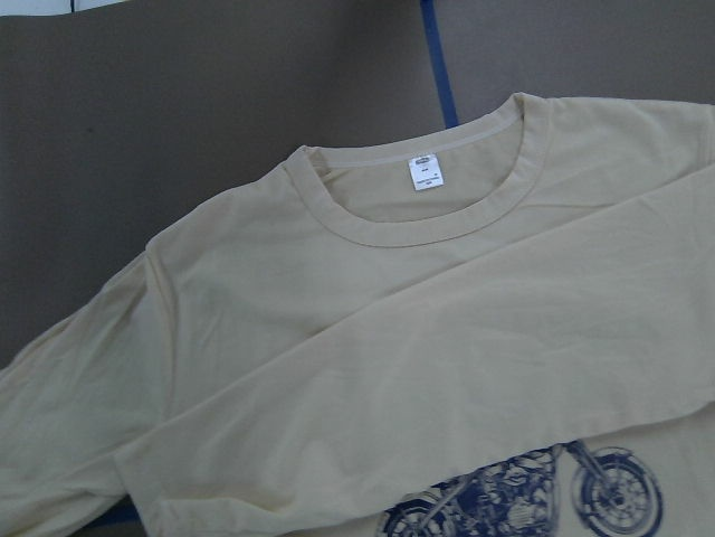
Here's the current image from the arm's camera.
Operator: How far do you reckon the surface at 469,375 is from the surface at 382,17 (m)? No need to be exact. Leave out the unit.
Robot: 0.28
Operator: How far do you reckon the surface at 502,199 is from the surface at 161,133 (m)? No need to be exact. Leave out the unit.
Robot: 0.26
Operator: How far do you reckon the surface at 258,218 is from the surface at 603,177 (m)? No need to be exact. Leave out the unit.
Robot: 0.25
